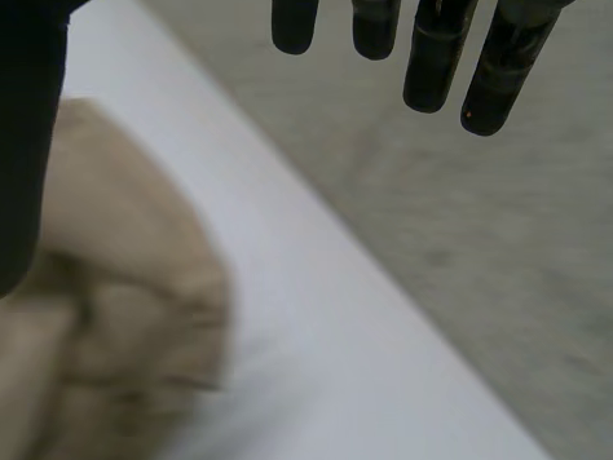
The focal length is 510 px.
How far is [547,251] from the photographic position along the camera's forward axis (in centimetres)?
63.7

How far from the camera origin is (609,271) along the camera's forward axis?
0.61 m

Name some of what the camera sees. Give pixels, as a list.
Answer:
- shorts (18, 393)

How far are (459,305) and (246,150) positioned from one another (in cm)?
36.6

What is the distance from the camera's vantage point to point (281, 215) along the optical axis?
664 mm

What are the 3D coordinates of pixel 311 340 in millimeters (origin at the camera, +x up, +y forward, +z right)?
(-114, 526, 4)

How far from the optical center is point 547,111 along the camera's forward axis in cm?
62.5

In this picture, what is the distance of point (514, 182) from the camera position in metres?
0.65

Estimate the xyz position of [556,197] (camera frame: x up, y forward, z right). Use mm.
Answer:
(39, 628, 297)

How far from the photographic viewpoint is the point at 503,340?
0.67m

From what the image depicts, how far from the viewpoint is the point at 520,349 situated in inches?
26.00

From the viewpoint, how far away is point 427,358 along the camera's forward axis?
64.1 centimetres

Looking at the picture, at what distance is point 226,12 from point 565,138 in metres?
0.54

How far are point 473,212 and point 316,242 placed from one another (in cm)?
20.7

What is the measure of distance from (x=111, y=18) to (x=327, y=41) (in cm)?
32.7
